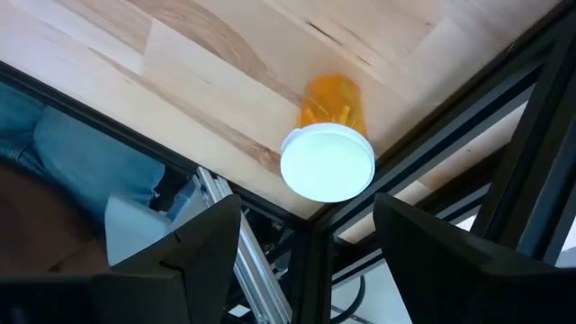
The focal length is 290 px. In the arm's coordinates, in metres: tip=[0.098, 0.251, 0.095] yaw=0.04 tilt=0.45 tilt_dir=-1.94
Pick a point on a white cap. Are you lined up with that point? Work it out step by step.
White cap: at (328, 157)
Where the gripper would land: (323, 144)
Offset right in the image ≈ 0.003 m
Offset up in the image ≈ -0.007 m
Image right, in the arm's axes = (cos(yaw), sin(yaw)) = (cos(0.04), sin(0.04)) = (0.999, 0.040)
Image up, in the arm's axes = (-sin(yaw), cos(yaw)) = (-0.040, 0.999)
Move = offset right × image right + offset up × image up = 0.003 × (0.999, 0.040) + (-0.007) × (-0.040, 0.999) = (0.003, -0.007) m
Goal = tip + move = (0.098, 0.251) + (0.003, -0.007) = (0.101, 0.244) m
Length of the move = √(0.003² + (-0.007)²) = 0.008 m
Lined up (within 0.02 m)? 0.008 < 0.02, so yes
